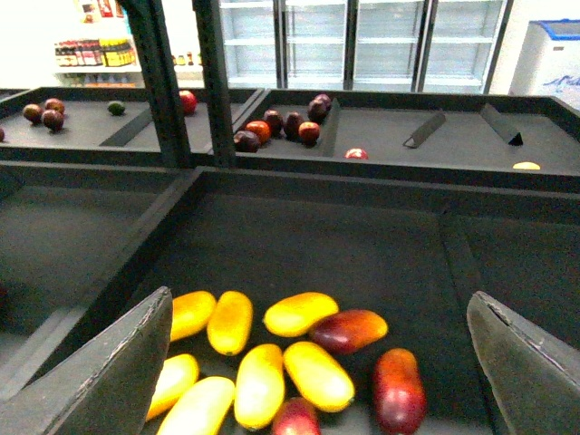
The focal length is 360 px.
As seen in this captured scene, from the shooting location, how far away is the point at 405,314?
59.8cm

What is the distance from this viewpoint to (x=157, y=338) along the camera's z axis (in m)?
0.089

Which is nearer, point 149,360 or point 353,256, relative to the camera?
point 149,360

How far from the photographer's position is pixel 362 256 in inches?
28.90

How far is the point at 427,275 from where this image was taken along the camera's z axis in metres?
0.680

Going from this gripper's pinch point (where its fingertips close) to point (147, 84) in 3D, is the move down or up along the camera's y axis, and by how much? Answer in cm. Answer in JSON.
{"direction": "up", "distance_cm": 33.7}

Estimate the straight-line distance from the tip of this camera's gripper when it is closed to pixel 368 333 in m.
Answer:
0.453

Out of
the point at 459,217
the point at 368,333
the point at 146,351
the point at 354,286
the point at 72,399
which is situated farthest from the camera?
the point at 459,217

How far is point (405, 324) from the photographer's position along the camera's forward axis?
580 mm

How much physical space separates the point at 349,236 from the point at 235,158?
1.194ft

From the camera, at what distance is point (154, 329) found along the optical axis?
8.6 centimetres

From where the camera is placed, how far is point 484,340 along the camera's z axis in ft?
0.302

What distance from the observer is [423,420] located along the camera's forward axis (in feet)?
1.429

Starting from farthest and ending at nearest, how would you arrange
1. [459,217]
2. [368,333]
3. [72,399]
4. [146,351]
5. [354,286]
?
[459,217] → [354,286] → [368,333] → [146,351] → [72,399]

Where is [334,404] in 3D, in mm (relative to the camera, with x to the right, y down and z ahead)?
(54, 221, 433)

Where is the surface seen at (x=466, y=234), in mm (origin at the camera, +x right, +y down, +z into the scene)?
(389, 27, 794)

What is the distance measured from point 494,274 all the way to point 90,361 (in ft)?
2.479

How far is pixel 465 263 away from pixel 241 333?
441mm

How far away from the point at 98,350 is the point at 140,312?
0.044 feet

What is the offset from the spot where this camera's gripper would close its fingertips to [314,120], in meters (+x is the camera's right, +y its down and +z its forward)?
(0.085, -0.419, 1.318)

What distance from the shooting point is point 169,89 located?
83.9 centimetres

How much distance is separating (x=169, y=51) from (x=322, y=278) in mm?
600

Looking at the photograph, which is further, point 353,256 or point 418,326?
point 353,256

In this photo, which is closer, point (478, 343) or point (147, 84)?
point (478, 343)

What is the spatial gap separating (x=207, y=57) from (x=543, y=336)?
2.731 feet

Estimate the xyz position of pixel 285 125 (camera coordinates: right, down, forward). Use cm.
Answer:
(-1.5, -33.1, 123.8)

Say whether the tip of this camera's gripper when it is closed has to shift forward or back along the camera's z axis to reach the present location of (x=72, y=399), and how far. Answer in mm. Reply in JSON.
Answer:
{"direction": "back", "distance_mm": 39}
